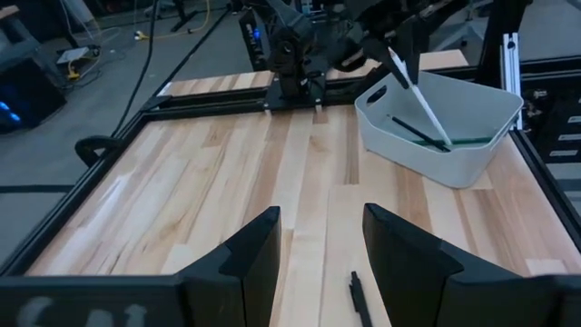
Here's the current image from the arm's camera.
Q: Report the depth value at the white bin near (475, 109). [cm]
A: Approximately 44.3 cm.
Q: Report the depth value at the black pen near (356, 289). [cm]
A: Approximately 32.8 cm.
Q: Can you confirm the white bin near (475, 109) lies to the right of the end effector?
A: Yes.
Q: sideways and vertical correction to aim the gripper at the black pen near (356, 289)? [cm]
A: 6.0 cm to the right; 18.6 cm down.
